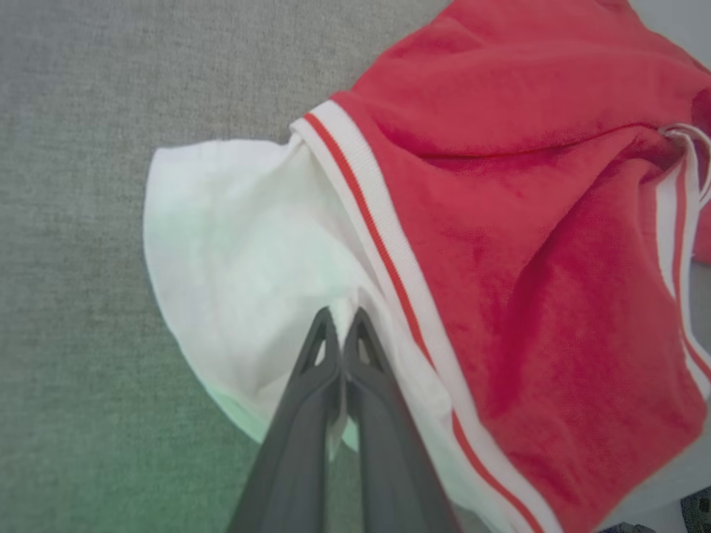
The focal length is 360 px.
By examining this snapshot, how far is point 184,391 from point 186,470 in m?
0.023

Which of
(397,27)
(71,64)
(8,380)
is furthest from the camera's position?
(397,27)

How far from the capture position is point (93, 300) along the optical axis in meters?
0.109

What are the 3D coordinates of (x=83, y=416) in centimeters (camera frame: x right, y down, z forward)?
(-7.9, 4.4, 10.2)

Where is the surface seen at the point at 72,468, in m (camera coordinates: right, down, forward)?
(-0.080, 0.057, 0.099)

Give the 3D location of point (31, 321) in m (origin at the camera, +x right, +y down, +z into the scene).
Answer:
(-0.096, 0.016, 0.103)

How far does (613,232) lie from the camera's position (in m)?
0.152

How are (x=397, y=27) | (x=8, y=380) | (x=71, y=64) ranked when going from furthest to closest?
(x=397, y=27), (x=71, y=64), (x=8, y=380)

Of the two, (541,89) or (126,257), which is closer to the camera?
(126,257)

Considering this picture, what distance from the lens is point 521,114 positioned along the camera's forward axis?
0.150 m

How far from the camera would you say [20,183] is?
0.363ft

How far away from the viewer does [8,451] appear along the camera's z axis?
0.095 meters

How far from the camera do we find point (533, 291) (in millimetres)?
147

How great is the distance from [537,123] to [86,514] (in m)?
0.208

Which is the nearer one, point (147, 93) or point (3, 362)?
point (3, 362)

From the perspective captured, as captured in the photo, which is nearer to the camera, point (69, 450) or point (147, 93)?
point (69, 450)

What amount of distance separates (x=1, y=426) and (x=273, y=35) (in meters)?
0.171

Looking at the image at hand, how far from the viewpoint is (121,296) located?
4.41 inches

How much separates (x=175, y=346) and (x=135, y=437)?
0.091ft

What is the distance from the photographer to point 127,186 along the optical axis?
120 millimetres

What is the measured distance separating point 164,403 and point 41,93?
0.116 metres

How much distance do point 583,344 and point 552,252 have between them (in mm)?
38

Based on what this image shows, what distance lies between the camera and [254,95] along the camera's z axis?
0.471 feet
